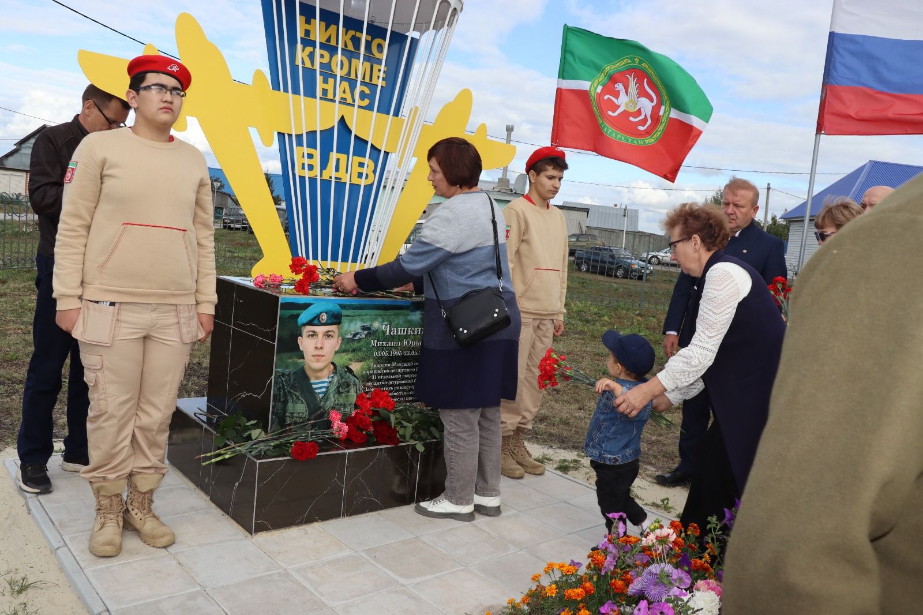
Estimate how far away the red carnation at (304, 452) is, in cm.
337.3
